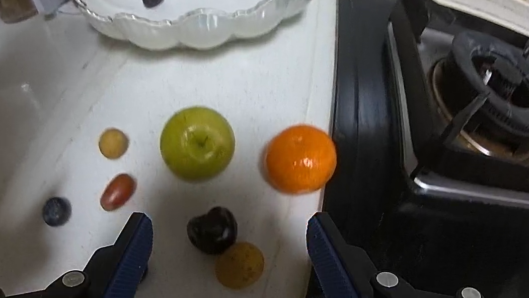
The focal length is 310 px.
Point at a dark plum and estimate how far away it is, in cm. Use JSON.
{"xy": [213, 229], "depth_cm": 16.8}
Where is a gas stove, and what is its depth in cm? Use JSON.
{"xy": [487, 110], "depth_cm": 17.0}
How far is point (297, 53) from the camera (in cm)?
28.9
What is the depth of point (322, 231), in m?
0.099
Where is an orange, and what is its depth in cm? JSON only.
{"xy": [301, 158], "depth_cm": 17.7}
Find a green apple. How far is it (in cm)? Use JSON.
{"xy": [198, 142], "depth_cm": 18.4}
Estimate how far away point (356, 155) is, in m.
0.209
